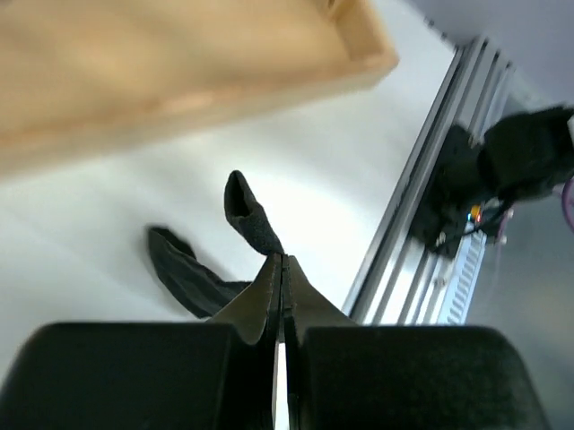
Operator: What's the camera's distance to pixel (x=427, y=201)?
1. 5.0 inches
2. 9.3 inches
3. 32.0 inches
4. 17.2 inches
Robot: 4
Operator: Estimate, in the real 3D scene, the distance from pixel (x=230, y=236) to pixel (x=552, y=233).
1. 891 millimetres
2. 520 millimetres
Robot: 2
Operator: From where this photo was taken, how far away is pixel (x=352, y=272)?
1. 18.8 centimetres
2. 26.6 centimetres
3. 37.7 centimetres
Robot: 3
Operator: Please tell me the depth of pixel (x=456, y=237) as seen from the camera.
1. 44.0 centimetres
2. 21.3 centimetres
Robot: 1
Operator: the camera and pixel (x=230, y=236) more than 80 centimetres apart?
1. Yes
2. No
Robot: 2
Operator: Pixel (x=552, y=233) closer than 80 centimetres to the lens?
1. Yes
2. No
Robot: 1
